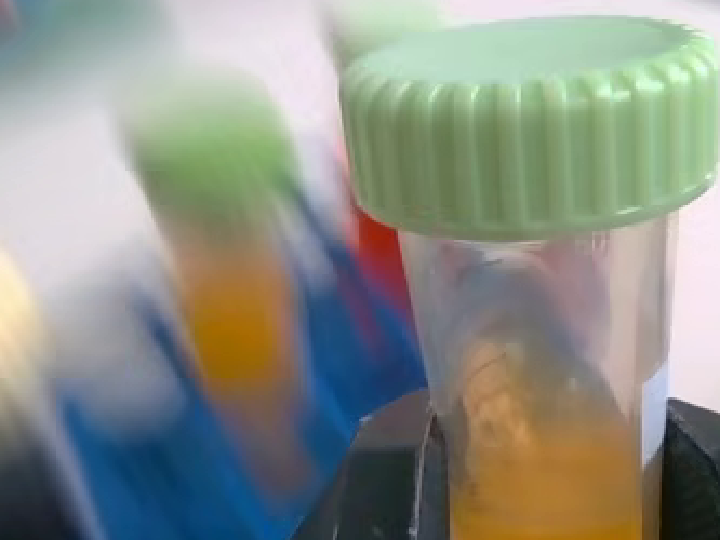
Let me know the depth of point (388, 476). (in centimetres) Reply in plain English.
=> Depth: 7.5 cm.
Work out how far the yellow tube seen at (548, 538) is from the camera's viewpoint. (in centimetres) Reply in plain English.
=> Roughly 8.0 cm.
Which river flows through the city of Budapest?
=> The Danube
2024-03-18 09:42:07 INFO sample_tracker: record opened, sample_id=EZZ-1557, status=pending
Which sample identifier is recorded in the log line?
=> The recorded sample identifier is EZZ-1557.
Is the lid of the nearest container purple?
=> No, it is light green.
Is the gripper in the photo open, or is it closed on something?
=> Closed on a container
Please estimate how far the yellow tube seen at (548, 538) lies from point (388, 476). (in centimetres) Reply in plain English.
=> 1.9 cm
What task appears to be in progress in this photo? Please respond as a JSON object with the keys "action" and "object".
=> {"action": "handling", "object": "clear container with a green lid"}
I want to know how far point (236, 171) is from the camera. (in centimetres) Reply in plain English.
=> Point (236, 171) sits about 19.9 cm away.
